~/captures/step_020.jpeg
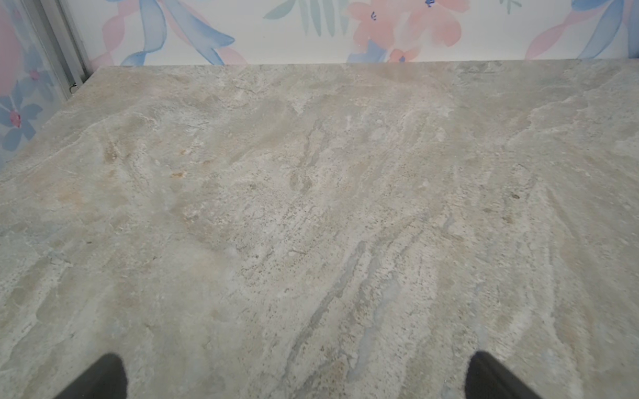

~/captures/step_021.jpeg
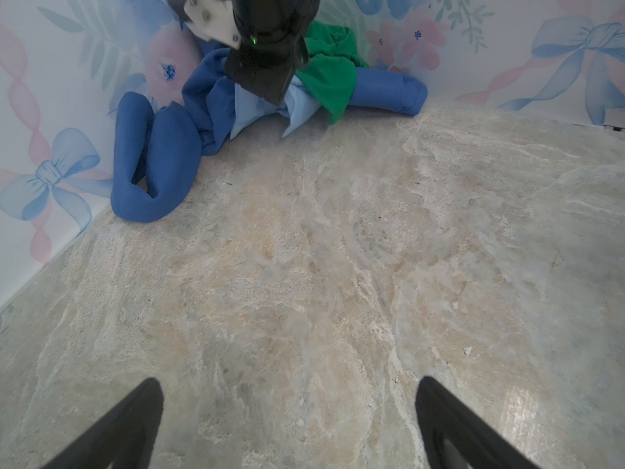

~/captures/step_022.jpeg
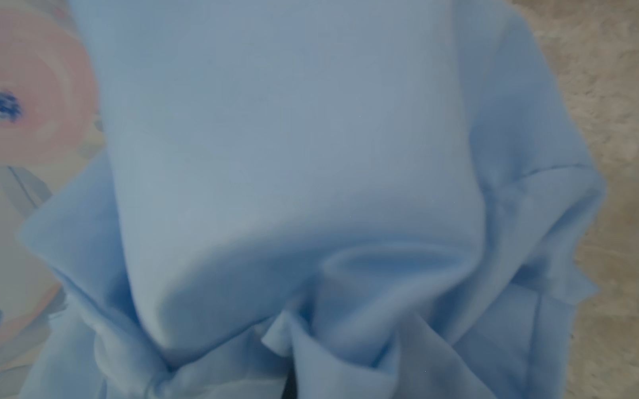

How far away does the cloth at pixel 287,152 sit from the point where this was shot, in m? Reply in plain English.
It's roughly 0.063 m from the lens.

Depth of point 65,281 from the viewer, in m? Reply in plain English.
Somewhere near 0.077 m.

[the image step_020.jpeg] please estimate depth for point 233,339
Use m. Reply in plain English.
0.190 m from the camera.

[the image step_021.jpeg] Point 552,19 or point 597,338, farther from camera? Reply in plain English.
Point 552,19 lies farther out.

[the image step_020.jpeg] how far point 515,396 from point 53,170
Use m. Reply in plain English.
About 0.329 m, straight-line.

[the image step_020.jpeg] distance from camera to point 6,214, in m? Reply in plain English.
About 0.241 m.

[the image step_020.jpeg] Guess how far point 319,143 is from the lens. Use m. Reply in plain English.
I'd say 0.307 m.

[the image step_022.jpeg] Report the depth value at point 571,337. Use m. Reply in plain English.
0.112 m, roughly.

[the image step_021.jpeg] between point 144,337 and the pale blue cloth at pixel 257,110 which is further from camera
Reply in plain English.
The pale blue cloth at pixel 257,110 lies farther out.

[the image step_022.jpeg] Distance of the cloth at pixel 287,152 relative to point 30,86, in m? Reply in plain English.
Just about 0.378 m.

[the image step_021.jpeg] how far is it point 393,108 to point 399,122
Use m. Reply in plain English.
About 0.024 m.

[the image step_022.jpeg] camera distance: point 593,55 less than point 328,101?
no

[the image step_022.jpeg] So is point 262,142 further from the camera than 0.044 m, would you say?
yes

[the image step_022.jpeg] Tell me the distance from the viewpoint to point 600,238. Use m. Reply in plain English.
I'd say 0.115 m.

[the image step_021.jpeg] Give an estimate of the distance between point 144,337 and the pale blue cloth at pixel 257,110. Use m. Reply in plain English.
Around 0.336 m.

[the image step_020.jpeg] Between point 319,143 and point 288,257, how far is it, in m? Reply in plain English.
About 0.116 m apart.

